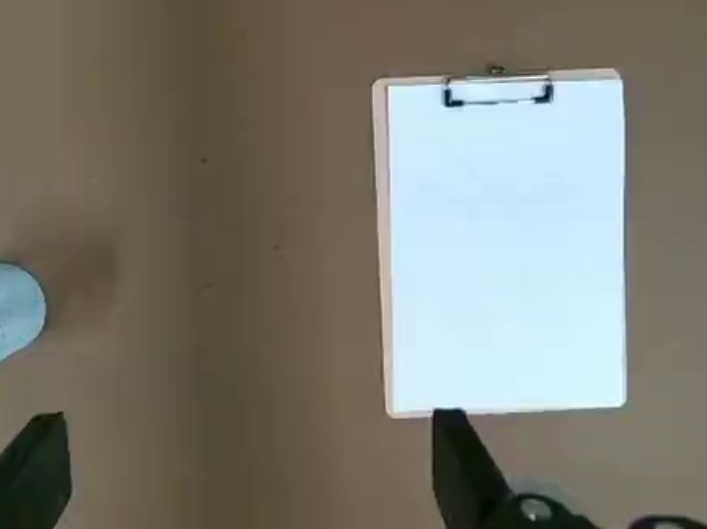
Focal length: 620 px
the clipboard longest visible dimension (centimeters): 31.6
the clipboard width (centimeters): 22.3
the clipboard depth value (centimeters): 56.1
